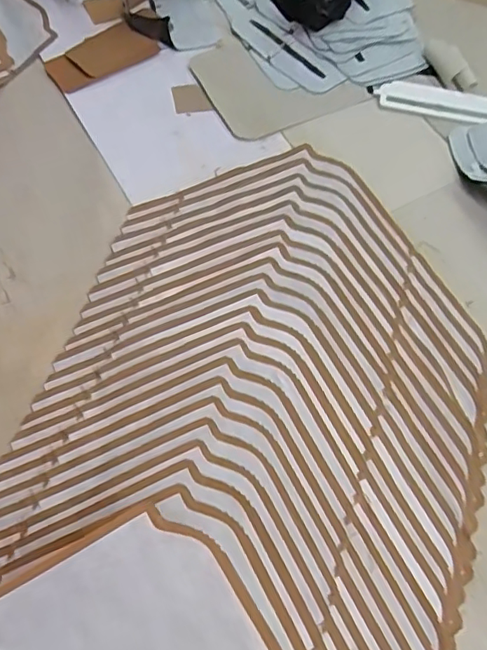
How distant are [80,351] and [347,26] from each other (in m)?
0.666

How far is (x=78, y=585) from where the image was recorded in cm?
44.5

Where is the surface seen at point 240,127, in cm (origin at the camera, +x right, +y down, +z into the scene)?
(-0.7, -28.5, 82.3)

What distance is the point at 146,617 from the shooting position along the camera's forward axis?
1.480ft

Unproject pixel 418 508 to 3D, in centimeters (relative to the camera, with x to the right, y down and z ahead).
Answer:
(18.3, 19.3, 57.8)

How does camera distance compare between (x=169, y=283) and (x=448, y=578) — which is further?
(x=169, y=283)

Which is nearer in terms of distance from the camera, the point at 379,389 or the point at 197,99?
the point at 379,389

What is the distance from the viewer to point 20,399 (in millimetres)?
579

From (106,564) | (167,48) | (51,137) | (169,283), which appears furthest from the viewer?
(167,48)

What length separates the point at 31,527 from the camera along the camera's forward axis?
51.5 centimetres

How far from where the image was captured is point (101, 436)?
0.565 meters

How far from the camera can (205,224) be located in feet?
2.365

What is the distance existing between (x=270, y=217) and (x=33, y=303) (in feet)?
1.064

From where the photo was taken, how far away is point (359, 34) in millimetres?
905

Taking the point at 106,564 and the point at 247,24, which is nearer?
the point at 106,564

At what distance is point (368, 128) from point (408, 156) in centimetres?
7.2

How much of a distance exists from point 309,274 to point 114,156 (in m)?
0.315

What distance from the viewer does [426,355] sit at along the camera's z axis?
66.5cm

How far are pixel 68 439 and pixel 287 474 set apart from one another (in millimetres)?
235

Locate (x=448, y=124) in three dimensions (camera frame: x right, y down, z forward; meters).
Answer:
(0.299, -0.293, 0.864)

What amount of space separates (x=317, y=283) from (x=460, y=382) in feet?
0.667

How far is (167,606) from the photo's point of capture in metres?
0.456

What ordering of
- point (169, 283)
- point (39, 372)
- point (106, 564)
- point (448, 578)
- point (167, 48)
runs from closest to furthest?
1. point (106, 564)
2. point (448, 578)
3. point (39, 372)
4. point (169, 283)
5. point (167, 48)
